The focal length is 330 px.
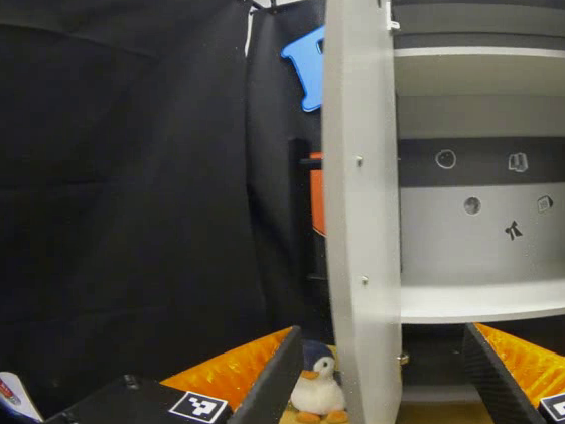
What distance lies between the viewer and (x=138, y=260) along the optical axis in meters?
0.736

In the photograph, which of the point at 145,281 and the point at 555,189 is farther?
the point at 145,281

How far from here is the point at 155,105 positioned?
0.753 meters

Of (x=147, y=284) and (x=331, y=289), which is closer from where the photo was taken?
(x=331, y=289)

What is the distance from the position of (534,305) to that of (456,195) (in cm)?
31.0

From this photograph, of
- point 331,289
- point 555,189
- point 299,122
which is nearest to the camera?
point 331,289

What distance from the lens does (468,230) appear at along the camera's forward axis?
578 millimetres

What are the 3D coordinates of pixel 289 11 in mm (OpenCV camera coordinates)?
(-36, -827, 986)

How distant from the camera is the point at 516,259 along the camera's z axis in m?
0.541

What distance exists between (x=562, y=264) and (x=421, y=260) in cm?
31.9

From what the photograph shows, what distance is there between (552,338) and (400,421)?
1.305ft

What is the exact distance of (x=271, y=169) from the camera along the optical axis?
1.036m

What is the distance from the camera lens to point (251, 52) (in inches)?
40.39

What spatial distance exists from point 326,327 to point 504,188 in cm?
80.0

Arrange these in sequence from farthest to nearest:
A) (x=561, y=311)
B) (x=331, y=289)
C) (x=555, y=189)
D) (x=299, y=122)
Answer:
1. (x=299, y=122)
2. (x=555, y=189)
3. (x=561, y=311)
4. (x=331, y=289)

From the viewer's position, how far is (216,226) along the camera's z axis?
93.3 cm

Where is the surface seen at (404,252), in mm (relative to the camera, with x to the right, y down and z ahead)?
(255, 101, 647)

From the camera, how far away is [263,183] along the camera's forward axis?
1.047 metres

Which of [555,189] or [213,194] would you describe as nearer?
[555,189]

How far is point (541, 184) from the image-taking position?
19.44 inches

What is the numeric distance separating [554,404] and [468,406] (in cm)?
64.7

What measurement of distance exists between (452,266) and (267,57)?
954 millimetres

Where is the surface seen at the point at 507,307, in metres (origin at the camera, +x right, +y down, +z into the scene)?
(0.309, 0.169, 0.363)
